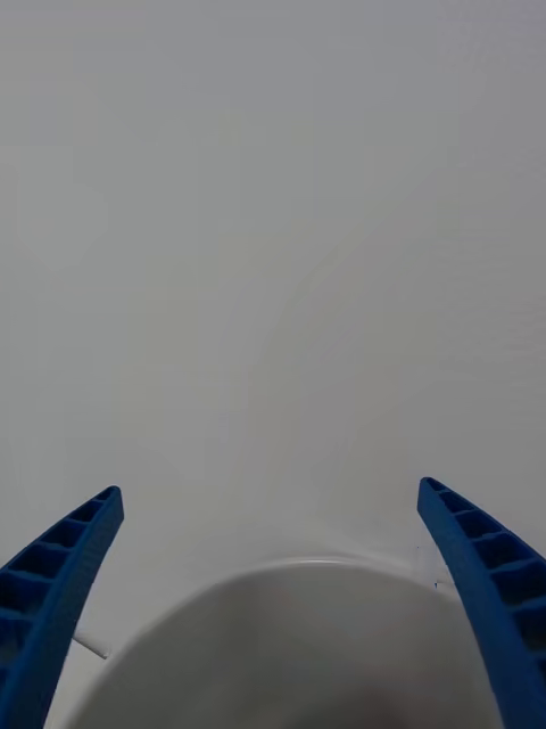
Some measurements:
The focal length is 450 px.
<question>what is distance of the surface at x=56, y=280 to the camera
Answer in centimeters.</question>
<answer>28.2 cm</answer>
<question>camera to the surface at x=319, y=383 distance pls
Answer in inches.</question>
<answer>8.7 in</answer>
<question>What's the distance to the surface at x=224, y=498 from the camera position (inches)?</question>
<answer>10.5 in</answer>
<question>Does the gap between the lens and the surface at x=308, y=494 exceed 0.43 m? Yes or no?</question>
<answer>No</answer>
